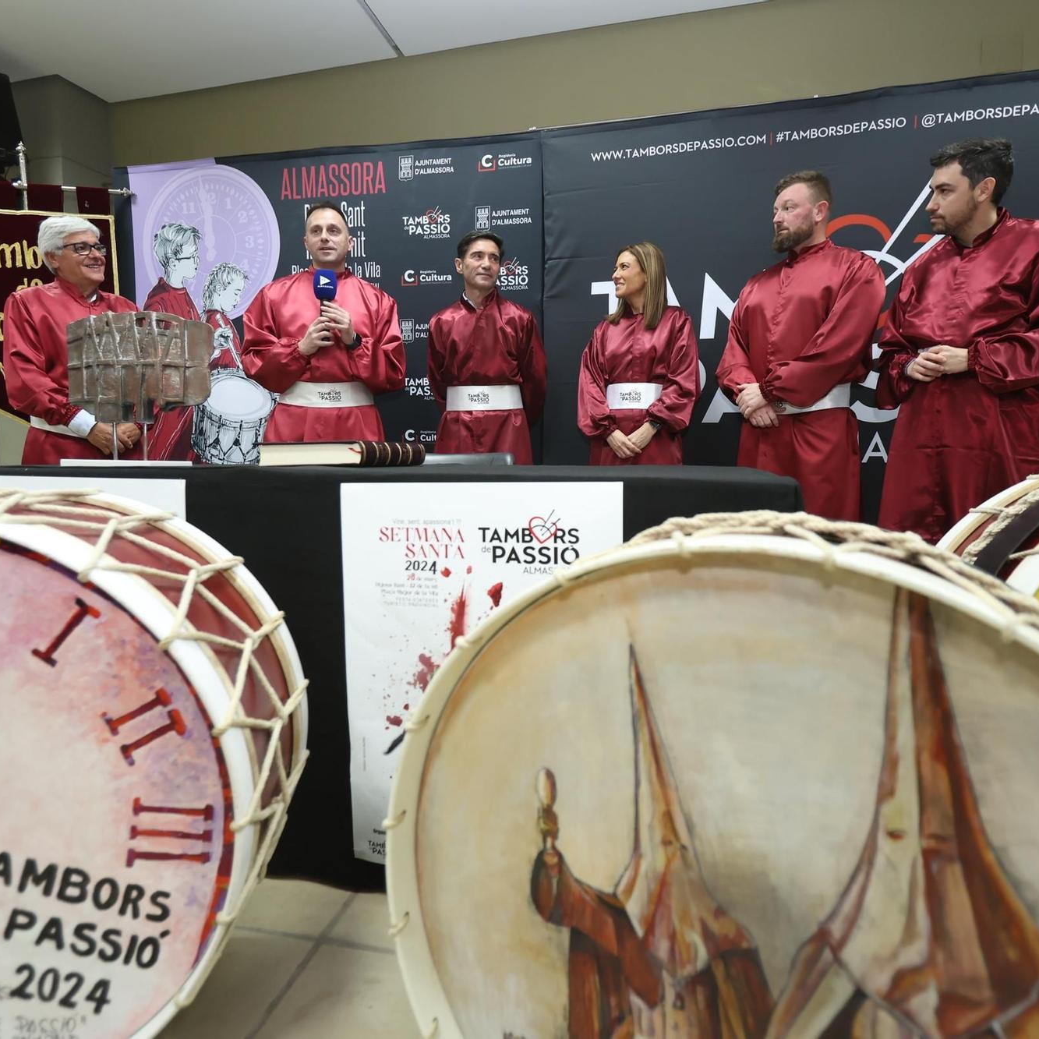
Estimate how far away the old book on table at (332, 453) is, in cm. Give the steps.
Opposite edges: (258, 454), (425, 453)
Actual span ≈ 26.6 cm
Span in pixels = √((425 − 258)² + (454 − 453)²) = 167 px
Focal length ≈ 690 px
Depth = focal length × actual span / span in pixels = 690 × 26.6 / 167 = 109.9 cm
